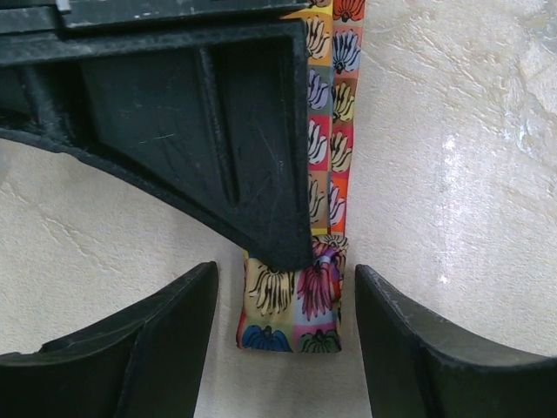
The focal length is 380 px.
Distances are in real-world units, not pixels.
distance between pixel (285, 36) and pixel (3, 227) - 149 millimetres
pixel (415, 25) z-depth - 163 millimetres
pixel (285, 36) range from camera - 85 millimetres
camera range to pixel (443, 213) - 154 millimetres
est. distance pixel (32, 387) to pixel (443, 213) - 147 millimetres
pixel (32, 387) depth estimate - 49 millimetres
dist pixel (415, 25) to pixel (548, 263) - 118 millimetres
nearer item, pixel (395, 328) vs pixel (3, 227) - pixel (395, 328)
